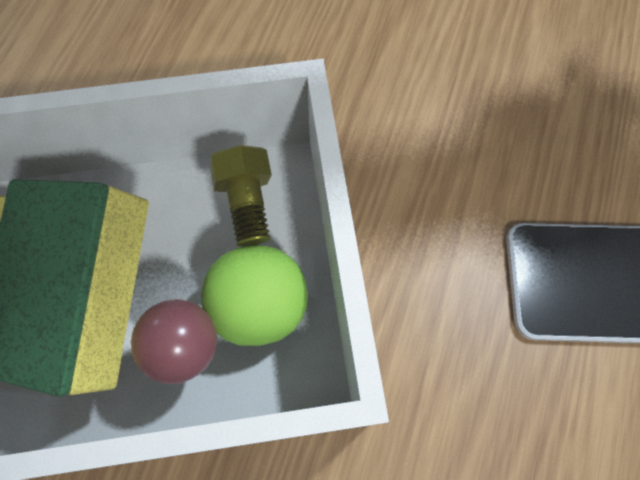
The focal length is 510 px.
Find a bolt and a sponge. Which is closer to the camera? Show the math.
Bolt: pixel (243, 189), depth ≈ 27.6 cm
Sponge: pixel (66, 283), depth ≈ 23.8 cm
Compare the depths: 23.8 < 27.6
Closer to the camera: sponge
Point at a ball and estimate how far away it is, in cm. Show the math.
Position in the image: (173, 341)
Opposite edges: (131, 341), (216, 341)
Size in pixels = 216 - 131 = 85 px
Physical size ≈ 4.1 cm
Distance = focal length * physical size / size in pixels = 510 * 4.1 / 85 = 24.6 cm
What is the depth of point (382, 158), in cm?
35.6
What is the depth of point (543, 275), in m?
0.319
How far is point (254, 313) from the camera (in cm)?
26.1
